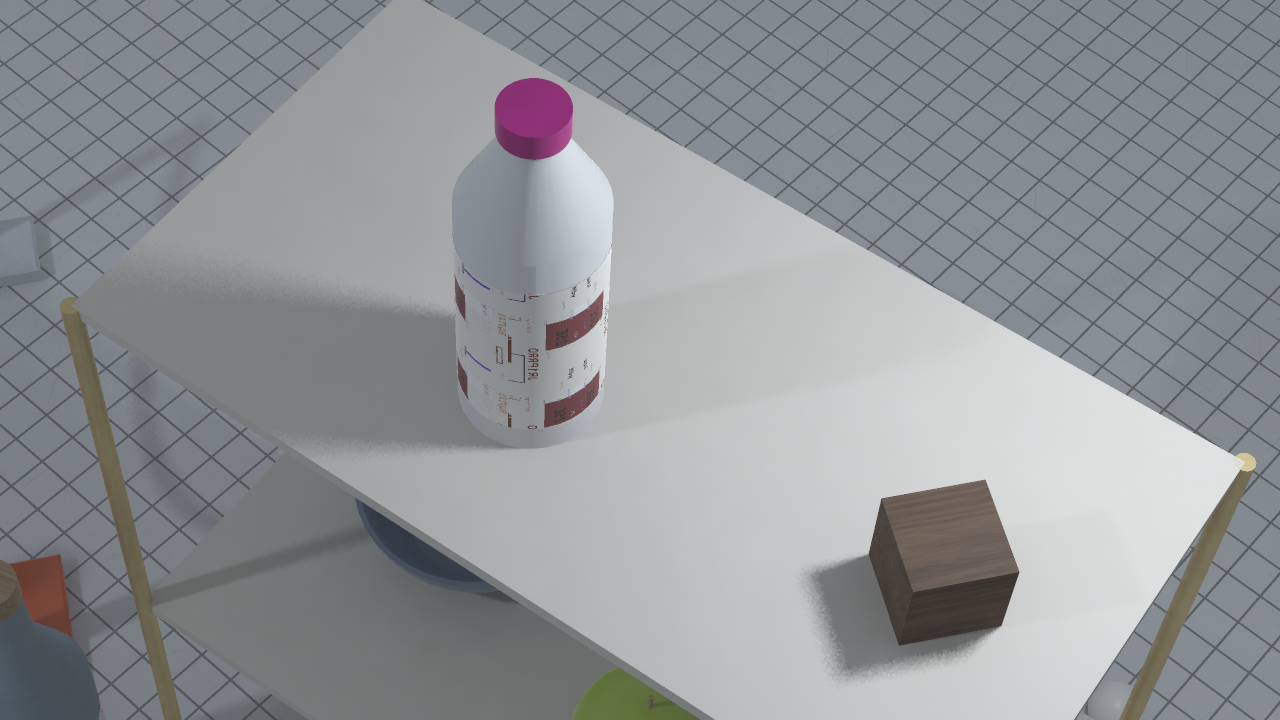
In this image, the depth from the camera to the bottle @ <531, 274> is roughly 0.98 meters.
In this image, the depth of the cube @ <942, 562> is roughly 1.00 meters.
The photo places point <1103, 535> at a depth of 1.07 meters.
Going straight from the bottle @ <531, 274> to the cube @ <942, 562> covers 0.20 meters.
